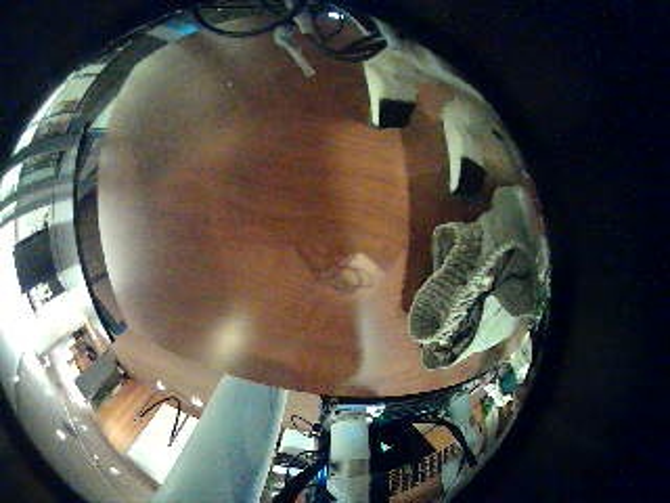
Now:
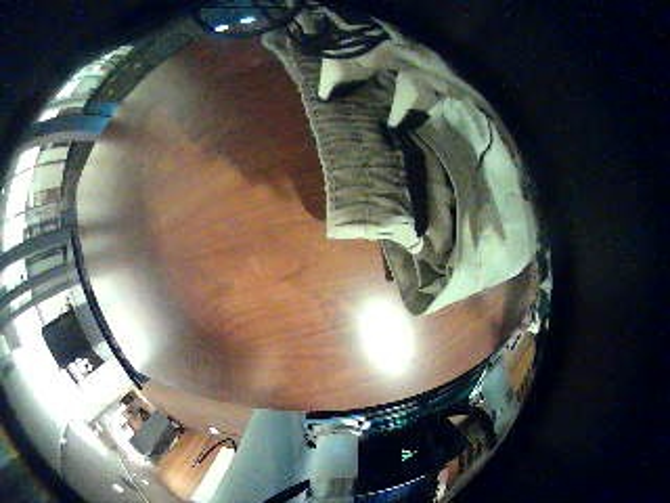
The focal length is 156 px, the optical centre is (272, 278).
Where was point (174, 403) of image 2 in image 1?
[135, 351]
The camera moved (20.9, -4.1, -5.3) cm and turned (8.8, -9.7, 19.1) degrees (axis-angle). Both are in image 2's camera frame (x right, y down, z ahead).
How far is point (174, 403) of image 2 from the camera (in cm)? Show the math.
Match in image 1: (135, 351)
Lens distortion: too large to triangulate
Estimated depth ≈ 140.5 cm
